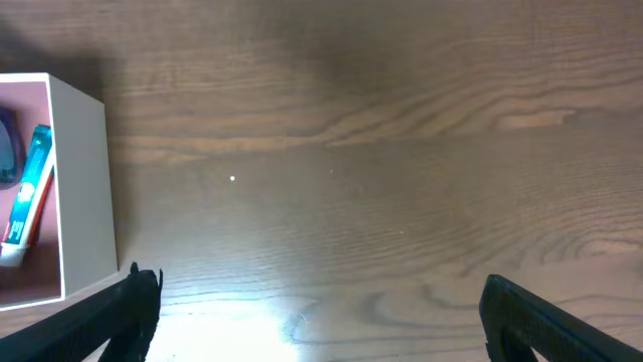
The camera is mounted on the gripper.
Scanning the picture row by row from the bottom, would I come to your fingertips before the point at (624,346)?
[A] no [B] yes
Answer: A
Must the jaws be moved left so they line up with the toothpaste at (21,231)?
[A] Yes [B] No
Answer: A
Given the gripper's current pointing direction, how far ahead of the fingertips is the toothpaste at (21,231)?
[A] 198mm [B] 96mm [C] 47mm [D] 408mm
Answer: A
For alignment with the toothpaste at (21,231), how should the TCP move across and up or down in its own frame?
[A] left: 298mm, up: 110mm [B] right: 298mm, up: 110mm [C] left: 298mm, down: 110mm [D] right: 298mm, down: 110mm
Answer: C
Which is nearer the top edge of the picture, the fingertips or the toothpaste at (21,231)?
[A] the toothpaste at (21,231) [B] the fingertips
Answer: A
